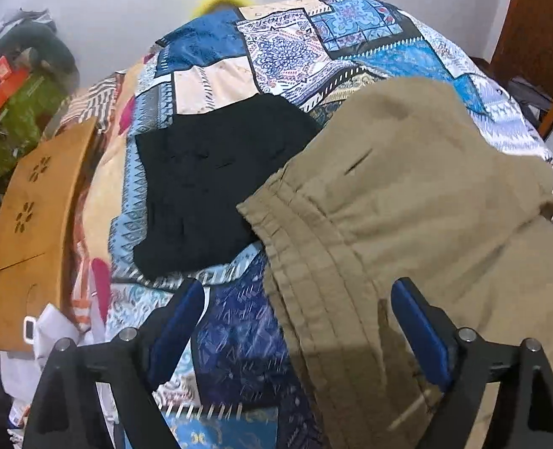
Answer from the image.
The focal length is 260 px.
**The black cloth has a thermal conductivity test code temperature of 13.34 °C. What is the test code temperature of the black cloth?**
The black cloth's test code temperature is 13.34 °C.

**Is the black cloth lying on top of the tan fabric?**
No, the black cloth lies beside the tan fabric, toward the left.

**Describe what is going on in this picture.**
A two-fingered gripper is held above clothing laid on a colorful patchwork cover, with a wooden panel off to the left.

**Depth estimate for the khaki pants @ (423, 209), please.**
145 mm

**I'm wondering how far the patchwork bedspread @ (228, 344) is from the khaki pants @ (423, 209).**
175 mm

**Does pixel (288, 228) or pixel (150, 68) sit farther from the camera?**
Pixel (150, 68)

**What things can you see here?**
A tan garment, a black folded cloth, a patchwork cover, a wooden panel and two gripper fingers.

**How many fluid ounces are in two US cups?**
Two US cups hold 16 US fluid ounces.

